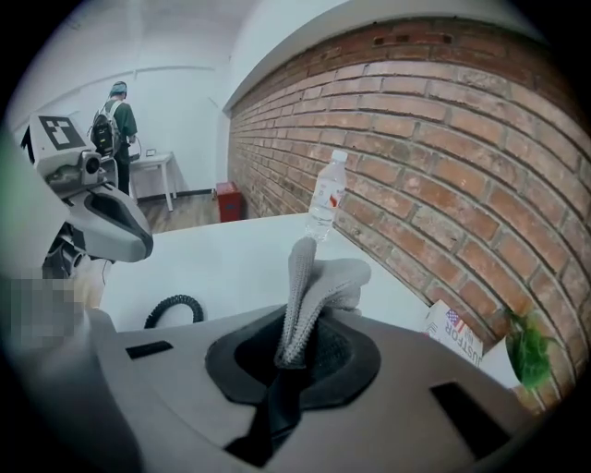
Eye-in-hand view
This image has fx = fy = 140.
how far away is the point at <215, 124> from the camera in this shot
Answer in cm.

around 163.6 cm

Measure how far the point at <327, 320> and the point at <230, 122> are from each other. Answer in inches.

around 100.6 in

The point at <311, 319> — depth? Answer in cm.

around 7.5 cm

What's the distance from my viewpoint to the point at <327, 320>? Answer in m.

around 0.075 m

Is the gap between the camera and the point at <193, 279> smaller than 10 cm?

no

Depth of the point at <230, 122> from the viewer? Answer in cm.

around 163.0 cm

